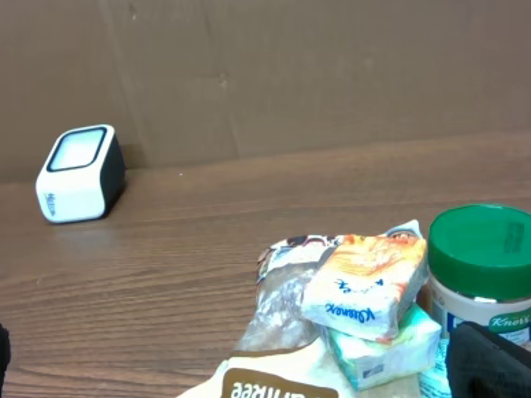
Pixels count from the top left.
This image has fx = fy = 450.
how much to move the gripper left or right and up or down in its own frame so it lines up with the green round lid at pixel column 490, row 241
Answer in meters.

It's 0.146m right and 0.067m down in the gripper's frame.

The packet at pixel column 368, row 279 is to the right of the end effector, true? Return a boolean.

true

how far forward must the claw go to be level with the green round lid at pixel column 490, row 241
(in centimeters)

14.7cm ahead.

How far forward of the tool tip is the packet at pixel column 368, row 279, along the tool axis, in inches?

Approx. 4.8in.

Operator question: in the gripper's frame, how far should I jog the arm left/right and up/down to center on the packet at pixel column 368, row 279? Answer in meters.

Aligning the claw with the packet at pixel column 368, row 279 in gripper coordinates takes 0.070m right and 0.075m down.

